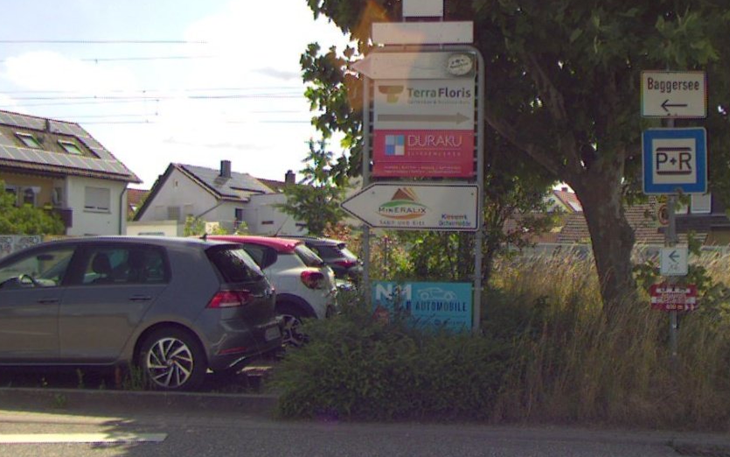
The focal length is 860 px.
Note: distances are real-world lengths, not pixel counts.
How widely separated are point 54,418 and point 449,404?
11.0 ft

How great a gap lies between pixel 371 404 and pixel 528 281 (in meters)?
6.58

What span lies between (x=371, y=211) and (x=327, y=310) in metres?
1.95

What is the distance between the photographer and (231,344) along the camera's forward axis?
8.03 metres

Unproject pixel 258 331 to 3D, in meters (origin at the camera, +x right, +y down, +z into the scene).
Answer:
(-1.02, 0.95, 8.22)

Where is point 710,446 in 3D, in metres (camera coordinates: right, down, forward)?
(2.78, 1.68, 6.88)

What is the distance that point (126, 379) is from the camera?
770 cm

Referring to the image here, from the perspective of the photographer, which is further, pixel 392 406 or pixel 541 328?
pixel 541 328

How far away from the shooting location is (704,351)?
307 inches

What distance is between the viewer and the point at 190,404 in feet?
24.2

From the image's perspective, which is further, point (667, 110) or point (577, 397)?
point (667, 110)

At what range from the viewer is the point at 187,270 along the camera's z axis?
317 inches

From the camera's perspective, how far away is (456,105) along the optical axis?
8.77m

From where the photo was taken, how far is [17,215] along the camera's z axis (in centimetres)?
4268

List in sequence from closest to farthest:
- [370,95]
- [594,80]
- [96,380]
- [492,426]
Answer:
1. [492,426]
2. [96,380]
3. [370,95]
4. [594,80]

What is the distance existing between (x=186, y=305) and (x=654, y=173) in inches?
177

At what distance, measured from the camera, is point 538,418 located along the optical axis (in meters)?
7.32

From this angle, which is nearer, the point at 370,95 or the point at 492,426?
the point at 492,426

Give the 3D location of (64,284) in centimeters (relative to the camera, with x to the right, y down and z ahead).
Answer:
(-283, 51, 807)

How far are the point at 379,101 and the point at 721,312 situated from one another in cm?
420

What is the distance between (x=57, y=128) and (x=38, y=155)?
630 centimetres

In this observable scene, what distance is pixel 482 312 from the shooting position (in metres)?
9.52

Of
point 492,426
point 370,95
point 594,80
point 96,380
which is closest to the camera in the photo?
point 492,426
